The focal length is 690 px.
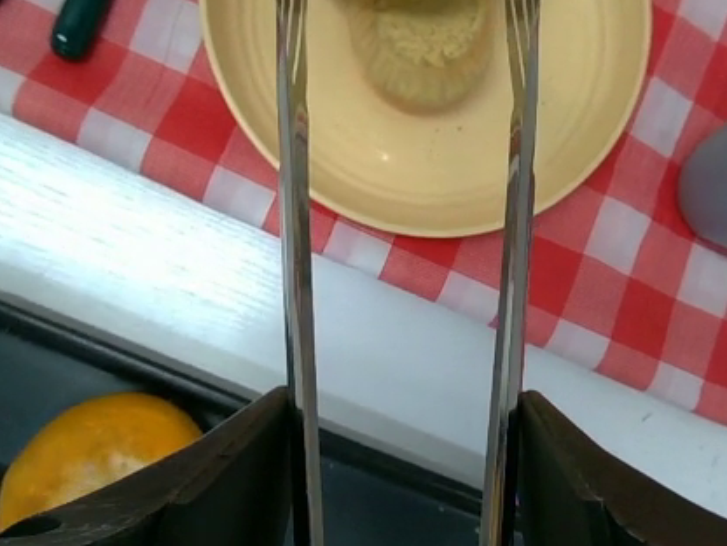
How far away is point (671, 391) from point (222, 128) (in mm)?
247

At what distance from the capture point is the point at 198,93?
0.316 m

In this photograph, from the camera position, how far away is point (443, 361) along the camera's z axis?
1.081 feet

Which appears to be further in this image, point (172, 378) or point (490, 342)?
point (490, 342)

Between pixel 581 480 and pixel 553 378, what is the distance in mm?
254

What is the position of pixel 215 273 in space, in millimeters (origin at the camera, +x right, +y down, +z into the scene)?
(-67, 1, 322)

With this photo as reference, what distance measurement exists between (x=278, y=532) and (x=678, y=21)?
0.318m

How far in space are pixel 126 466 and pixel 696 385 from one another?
26.7 cm

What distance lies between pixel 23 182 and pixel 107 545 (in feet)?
0.933

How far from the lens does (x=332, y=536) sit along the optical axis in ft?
1.059

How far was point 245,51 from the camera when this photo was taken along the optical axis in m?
0.310

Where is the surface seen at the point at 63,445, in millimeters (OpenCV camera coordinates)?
(-119, 69, 281)

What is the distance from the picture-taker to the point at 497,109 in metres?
0.325

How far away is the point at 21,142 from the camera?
1.040 feet

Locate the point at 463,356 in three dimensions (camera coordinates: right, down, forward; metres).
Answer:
(0.049, 0.040, 0.330)

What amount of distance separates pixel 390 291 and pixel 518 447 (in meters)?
0.193

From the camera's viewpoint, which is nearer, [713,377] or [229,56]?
[229,56]

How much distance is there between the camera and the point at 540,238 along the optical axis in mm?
322

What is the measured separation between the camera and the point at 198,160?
0.308 metres

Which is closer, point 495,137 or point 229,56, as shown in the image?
point 229,56

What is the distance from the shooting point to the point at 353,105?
1.049 ft
